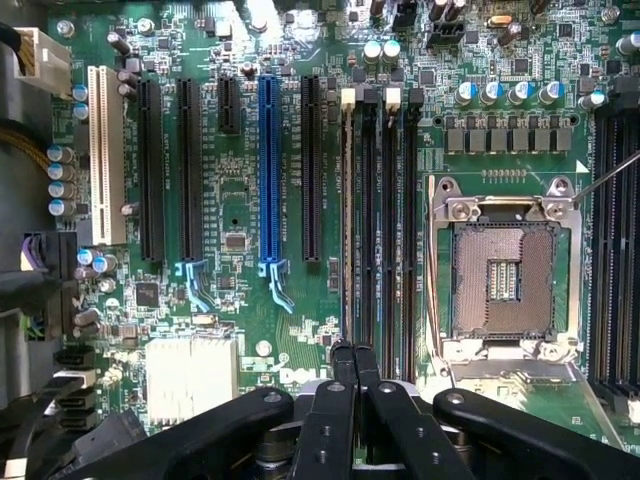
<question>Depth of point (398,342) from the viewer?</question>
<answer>approximately 19.9 centimeters</answer>
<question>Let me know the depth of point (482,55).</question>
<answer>approximately 19.3 centimeters</answer>
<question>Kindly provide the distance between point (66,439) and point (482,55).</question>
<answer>approximately 28.9 centimeters</answer>
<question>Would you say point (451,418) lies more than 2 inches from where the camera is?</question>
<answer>yes</answer>
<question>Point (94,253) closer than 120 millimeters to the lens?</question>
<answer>no</answer>
